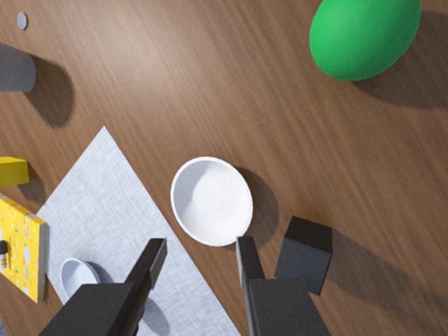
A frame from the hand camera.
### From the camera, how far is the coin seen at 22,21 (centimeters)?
30.8 cm

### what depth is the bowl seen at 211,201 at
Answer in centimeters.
22.8 cm

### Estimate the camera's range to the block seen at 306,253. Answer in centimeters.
15.3 cm

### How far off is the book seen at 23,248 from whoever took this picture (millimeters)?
380 mm

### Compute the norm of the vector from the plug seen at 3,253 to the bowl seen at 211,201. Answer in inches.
16.5 in

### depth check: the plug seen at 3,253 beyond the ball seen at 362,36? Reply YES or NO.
YES

